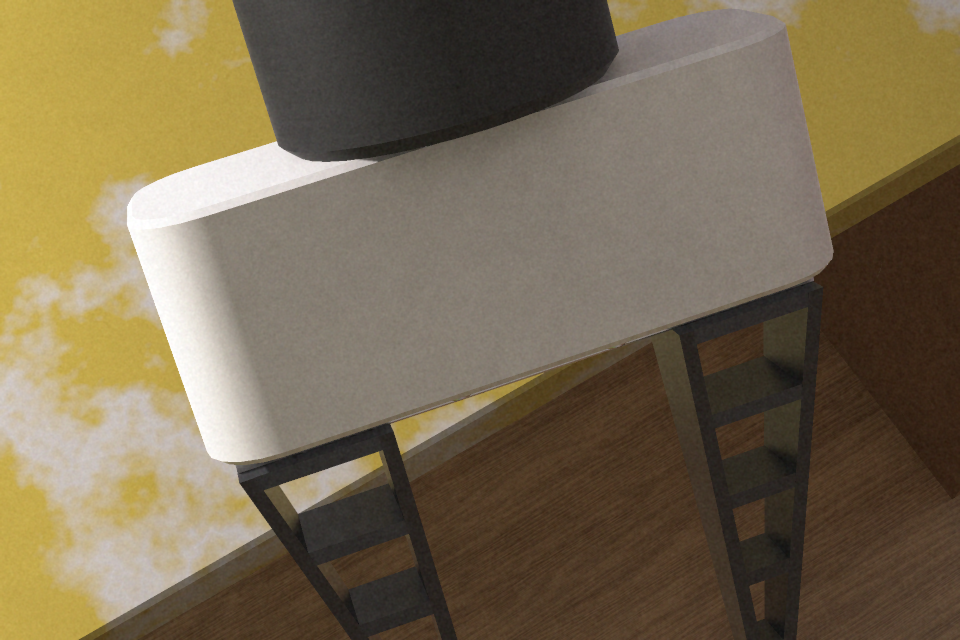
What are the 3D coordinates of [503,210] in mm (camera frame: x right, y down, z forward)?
(5, -21, 314)

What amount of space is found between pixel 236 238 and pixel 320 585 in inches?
3.21

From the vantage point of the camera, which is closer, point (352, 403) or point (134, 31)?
point (352, 403)

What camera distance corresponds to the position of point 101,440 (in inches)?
22.97

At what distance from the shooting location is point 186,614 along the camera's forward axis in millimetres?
1481

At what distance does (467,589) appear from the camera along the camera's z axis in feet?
4.90

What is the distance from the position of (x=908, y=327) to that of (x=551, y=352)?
3.860 feet

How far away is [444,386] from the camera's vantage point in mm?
320

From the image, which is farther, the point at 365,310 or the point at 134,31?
the point at 134,31

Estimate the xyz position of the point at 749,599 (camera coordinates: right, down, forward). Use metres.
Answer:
(0.062, 0.064, 0.367)

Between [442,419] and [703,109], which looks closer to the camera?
[703,109]

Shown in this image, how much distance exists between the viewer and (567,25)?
0.30 metres

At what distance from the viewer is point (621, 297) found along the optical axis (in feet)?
1.06

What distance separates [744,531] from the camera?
151.9 centimetres

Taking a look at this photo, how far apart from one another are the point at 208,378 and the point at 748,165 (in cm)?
11.5

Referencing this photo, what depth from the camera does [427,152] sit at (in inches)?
12.11

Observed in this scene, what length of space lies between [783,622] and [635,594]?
1137 mm

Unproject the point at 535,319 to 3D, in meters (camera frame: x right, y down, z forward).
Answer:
(0.011, 0.000, 0.321)

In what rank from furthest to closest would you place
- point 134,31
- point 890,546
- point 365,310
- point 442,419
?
point 890,546 > point 134,31 > point 442,419 > point 365,310

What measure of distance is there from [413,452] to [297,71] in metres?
0.30

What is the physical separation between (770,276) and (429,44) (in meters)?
0.09

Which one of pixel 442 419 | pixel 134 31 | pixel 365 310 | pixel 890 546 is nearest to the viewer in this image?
pixel 365 310

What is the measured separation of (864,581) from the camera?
4.920 ft
